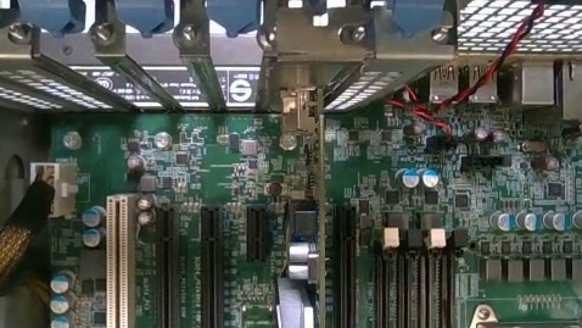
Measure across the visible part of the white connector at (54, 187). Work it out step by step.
True size ~ 2.3 cm
Opposite edges: (54, 162), (54, 216)
Size in the image = 216 - 162 = 54 px
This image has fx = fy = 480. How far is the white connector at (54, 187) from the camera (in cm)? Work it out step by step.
Distance = focal length * true size / size in the image = 480 * 2.3 / 54 = 20.4 cm
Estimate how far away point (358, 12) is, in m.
0.116
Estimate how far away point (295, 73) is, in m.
0.136
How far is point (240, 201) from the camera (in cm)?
22.6
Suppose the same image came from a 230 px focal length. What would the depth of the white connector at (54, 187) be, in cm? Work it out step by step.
Distance = focal length * true size / size in the image = 230 * 2.3 / 54 = 9.8 cm
